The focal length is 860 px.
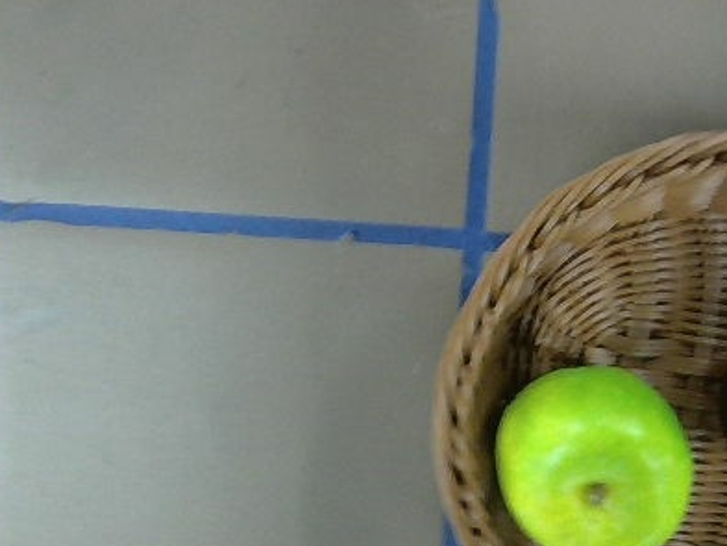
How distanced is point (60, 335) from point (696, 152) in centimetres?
30.4

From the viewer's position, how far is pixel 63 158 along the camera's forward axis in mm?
411

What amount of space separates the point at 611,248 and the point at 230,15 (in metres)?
0.210

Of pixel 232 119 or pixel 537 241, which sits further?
pixel 232 119

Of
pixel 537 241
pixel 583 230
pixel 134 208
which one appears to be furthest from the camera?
pixel 134 208

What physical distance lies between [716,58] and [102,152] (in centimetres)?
29.5

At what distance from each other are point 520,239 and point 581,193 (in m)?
0.030

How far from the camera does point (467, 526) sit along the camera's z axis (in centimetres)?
37.3

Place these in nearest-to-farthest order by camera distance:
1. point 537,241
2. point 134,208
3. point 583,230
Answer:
point 537,241 < point 583,230 < point 134,208

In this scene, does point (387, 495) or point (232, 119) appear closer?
point (232, 119)

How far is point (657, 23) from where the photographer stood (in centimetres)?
40.1

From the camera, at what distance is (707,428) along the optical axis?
16.56 inches

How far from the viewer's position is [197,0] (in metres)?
0.400

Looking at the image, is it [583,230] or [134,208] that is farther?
[134,208]

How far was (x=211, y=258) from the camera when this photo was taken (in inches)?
16.46

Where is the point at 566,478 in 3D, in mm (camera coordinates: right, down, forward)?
(84, 85, 354)

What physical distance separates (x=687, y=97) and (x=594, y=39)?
0.171ft

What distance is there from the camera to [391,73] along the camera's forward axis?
404mm

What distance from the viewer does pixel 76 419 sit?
1.413 ft

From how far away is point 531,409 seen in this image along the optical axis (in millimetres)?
365

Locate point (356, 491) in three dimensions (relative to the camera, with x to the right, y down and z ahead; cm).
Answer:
(-0.4, 11.0, 43.5)

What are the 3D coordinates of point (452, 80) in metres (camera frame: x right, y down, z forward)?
(0.042, -0.091, 0.405)
